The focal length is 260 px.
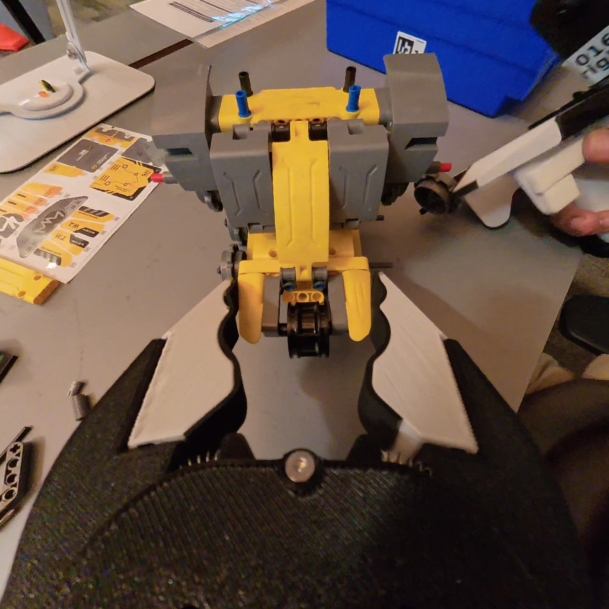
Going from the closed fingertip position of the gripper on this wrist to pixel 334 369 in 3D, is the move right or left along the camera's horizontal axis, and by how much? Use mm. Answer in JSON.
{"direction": "right", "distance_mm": 22}

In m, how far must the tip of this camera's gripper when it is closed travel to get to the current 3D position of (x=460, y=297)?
0.141

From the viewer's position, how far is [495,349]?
0.192 metres

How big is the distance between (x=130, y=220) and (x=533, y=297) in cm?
36.4

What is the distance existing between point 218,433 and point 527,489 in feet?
0.230

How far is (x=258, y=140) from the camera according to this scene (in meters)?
0.106

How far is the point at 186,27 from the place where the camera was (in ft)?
1.367

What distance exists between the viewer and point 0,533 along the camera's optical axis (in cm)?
14.4

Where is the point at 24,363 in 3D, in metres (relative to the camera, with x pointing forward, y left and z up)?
(0.186, 0.204, -0.043)

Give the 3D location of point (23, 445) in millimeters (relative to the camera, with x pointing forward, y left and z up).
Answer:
(158, 173, -87)

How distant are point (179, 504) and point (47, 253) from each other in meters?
0.284

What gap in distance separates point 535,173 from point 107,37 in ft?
2.012

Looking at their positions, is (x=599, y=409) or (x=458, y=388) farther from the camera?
(x=599, y=409)

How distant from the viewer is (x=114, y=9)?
2.152 m

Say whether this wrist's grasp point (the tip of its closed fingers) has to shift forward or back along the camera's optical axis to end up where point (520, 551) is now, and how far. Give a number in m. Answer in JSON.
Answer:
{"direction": "back", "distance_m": 0.109}

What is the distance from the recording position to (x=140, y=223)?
0.242 m

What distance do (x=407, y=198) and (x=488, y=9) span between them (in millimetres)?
198

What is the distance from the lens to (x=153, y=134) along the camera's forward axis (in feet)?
0.355

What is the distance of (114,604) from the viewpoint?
0.120 feet

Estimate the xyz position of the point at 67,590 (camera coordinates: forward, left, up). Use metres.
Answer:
(0.038, 0.035, -0.043)

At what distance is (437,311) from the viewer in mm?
205

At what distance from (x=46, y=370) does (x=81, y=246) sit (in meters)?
0.111

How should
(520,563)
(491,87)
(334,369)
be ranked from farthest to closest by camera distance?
1. (491,87)
2. (334,369)
3. (520,563)

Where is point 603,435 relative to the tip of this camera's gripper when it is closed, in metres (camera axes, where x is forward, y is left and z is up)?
(0.045, -0.231, -0.116)

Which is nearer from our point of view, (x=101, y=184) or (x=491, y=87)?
(x=101, y=184)

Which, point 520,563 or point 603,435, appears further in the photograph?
point 603,435

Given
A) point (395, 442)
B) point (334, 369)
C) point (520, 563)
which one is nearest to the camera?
point (520, 563)
